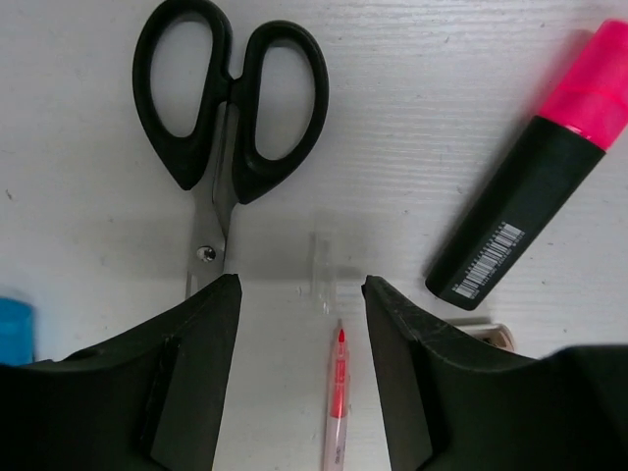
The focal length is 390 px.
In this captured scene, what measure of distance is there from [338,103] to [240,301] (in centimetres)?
8.4

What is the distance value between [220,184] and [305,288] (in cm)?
5.5

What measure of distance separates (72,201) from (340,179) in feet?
0.344

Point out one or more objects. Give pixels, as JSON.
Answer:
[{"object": "small clear tube", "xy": [322, 267]}]

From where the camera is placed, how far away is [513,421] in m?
0.045

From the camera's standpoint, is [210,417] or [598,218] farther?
[598,218]

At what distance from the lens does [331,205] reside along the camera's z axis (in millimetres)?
148

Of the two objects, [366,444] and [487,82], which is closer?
[487,82]

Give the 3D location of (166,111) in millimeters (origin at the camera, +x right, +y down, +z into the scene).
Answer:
(-53, -45, 133)

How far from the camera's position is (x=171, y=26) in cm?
12.3

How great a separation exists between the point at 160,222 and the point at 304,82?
7.7 cm

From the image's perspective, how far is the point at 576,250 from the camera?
154mm

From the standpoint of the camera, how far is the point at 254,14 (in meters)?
0.123

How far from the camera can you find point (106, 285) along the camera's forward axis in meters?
0.162

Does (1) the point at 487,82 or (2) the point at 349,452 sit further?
(2) the point at 349,452

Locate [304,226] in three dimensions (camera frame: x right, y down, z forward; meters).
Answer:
(-0.005, -0.006, 0.151)

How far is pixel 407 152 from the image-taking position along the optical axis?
14.0cm

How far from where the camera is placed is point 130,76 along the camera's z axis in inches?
5.15
